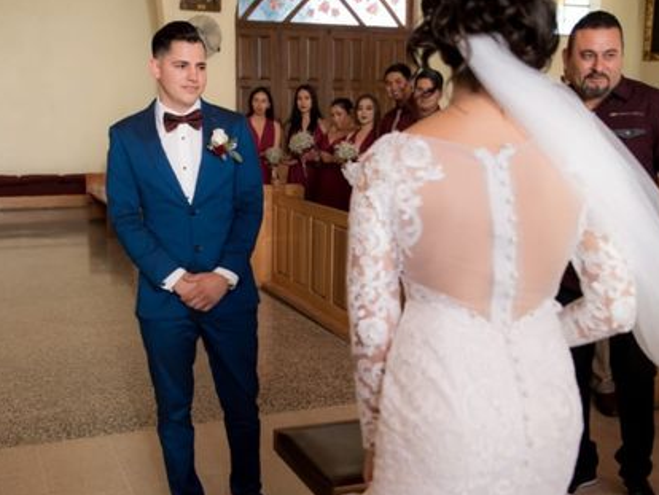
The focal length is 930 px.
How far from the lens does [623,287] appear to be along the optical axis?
1802mm

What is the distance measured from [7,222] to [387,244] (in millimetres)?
10702

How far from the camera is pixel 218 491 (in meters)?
3.74

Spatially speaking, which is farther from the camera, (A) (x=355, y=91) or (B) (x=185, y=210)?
(A) (x=355, y=91)

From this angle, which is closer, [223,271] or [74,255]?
[223,271]

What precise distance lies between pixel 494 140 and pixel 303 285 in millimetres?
5436

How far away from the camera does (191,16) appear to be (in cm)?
961

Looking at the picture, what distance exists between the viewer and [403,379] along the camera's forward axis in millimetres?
1716

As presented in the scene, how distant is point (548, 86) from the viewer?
1.72m

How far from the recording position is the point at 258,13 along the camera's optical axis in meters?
13.4

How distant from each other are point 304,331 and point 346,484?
3.85m

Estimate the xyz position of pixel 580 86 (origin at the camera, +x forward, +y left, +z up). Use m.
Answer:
(3.37, -0.91, 0.58)

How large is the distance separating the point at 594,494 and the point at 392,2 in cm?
1138

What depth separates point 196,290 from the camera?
3030mm

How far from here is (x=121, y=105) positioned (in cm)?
1366

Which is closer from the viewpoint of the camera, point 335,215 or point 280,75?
point 335,215

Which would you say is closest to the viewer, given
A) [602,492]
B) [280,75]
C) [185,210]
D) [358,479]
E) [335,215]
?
[358,479]

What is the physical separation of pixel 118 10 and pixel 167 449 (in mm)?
11257

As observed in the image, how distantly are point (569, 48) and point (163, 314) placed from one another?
180 cm

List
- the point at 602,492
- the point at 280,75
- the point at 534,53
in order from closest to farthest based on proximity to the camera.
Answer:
1. the point at 534,53
2. the point at 602,492
3. the point at 280,75

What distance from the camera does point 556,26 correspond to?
1.69 metres

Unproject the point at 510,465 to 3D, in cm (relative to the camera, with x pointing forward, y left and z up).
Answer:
(169, -33, -40)

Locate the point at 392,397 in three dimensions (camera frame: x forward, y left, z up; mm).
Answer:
(1730, -118, -280)
